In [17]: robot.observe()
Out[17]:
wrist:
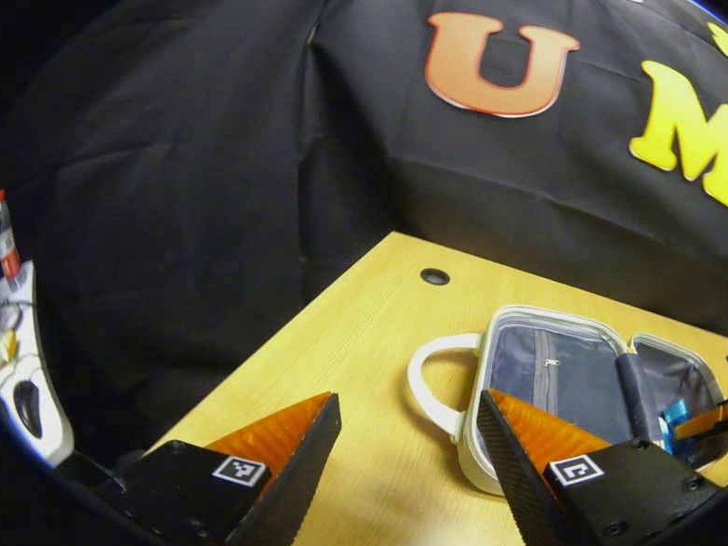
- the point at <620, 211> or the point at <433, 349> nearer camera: the point at <433, 349>
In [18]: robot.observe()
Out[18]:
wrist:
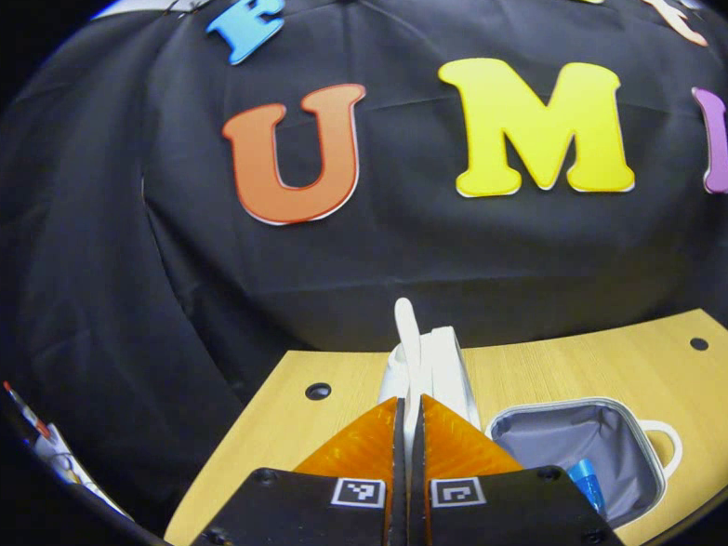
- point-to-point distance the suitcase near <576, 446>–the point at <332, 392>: 41 centimetres
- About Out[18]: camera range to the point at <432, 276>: 51 centimetres
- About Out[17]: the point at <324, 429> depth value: 11 centimetres
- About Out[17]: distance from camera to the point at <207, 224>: 52 centimetres
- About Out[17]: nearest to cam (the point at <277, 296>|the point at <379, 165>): the point at <379, 165>
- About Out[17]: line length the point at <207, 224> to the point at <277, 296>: 25 centimetres
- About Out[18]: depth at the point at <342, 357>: 59 centimetres
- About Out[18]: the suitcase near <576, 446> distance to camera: 23 centimetres
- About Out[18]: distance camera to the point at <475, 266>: 48 centimetres
